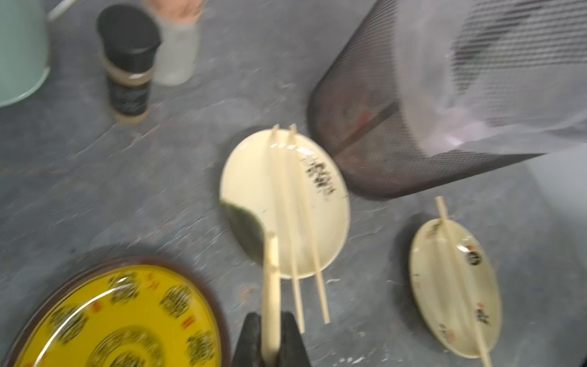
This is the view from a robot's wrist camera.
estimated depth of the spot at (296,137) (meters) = 0.341
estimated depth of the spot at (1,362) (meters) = 0.183
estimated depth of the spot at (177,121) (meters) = 0.291
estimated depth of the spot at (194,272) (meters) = 0.258
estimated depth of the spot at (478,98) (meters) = 0.204
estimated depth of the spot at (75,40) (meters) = 0.263
